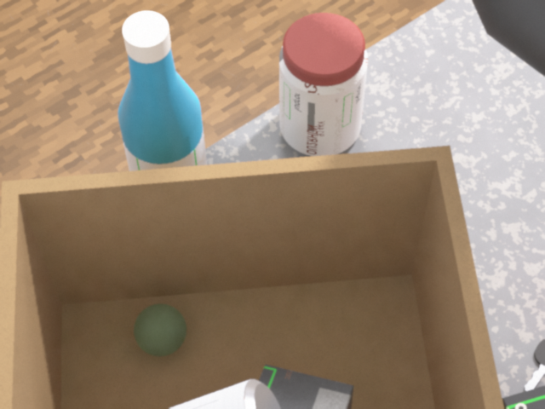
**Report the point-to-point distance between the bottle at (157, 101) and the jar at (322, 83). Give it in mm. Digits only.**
151

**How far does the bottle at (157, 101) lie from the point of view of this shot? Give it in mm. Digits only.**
770

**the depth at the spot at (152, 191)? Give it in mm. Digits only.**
749

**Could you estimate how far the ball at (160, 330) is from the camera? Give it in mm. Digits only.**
828

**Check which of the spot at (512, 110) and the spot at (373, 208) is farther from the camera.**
spot at (512, 110)

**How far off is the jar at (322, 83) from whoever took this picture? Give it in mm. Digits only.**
863

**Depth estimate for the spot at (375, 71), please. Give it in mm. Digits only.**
999

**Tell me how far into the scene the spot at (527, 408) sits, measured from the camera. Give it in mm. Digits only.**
765

